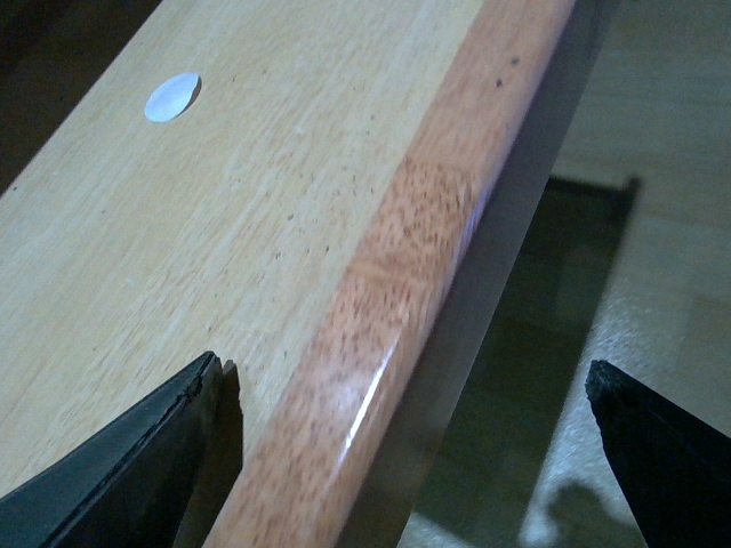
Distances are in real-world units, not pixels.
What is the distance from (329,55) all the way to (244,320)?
0.091 meters

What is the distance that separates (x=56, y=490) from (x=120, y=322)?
6.5cm

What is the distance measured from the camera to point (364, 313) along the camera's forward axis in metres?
0.079

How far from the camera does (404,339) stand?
0.246 feet

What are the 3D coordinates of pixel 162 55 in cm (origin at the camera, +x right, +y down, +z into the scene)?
(-8.1, -9.0, 18.0)

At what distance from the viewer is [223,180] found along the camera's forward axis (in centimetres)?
13.3

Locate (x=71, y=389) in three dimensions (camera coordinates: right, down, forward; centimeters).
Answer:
(-7.5, 2.8, 11.5)

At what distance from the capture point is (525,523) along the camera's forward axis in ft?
2.082

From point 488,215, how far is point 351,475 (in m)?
0.053

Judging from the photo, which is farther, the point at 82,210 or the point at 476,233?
the point at 82,210

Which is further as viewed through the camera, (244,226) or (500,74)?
(244,226)

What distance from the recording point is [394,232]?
0.276ft

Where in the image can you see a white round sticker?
(173, 97)

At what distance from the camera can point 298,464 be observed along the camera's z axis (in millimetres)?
70

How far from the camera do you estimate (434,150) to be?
90mm

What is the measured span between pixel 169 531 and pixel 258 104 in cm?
12.0

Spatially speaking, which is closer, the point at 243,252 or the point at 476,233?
the point at 476,233

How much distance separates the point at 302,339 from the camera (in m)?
0.100
